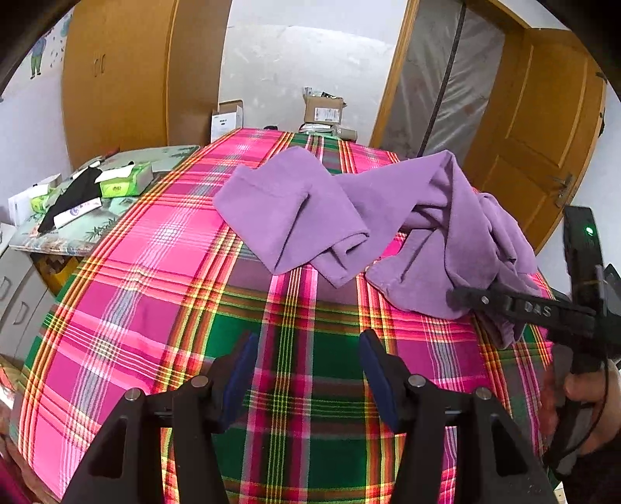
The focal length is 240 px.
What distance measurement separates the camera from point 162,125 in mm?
721

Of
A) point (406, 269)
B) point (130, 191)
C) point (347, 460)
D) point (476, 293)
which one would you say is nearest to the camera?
point (347, 460)

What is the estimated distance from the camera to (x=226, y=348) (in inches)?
6.15

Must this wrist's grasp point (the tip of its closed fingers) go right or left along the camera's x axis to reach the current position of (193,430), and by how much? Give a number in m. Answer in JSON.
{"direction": "left", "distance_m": 0.034}

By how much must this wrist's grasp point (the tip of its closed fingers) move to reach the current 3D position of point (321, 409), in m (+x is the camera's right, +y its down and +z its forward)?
(0.009, 0.057, 0.007)

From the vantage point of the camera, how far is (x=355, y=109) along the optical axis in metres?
1.125

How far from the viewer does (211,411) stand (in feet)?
0.217

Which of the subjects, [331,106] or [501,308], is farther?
[331,106]

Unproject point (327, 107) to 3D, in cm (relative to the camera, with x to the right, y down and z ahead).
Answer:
(10.4, -85.9, 103.9)

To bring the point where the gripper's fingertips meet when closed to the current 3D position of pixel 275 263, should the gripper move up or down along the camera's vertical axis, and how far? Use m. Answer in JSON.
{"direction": "up", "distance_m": 0.041}

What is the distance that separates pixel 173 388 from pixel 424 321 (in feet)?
0.703

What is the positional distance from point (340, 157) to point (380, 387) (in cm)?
48.1

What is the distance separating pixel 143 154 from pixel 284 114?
2.808 feet

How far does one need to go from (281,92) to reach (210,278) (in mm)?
1359

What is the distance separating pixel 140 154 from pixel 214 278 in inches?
33.92

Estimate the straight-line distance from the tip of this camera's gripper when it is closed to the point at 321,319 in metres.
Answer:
0.058

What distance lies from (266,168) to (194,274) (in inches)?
5.15

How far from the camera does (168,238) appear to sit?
0.221 meters

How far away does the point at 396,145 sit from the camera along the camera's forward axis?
1.480 m

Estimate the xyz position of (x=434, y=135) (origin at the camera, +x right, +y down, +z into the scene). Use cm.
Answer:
(93.3, -99.7, 136.9)

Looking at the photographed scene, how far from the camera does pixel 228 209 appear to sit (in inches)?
9.27

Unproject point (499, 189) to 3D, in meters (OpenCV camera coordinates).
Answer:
(1.161, -0.497, 1.034)

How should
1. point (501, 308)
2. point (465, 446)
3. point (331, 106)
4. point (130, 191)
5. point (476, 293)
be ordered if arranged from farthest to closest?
1. point (331, 106)
2. point (130, 191)
3. point (476, 293)
4. point (501, 308)
5. point (465, 446)

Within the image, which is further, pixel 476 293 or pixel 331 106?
pixel 331 106

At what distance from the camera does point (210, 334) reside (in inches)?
6.35

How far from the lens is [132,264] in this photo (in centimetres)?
18.9
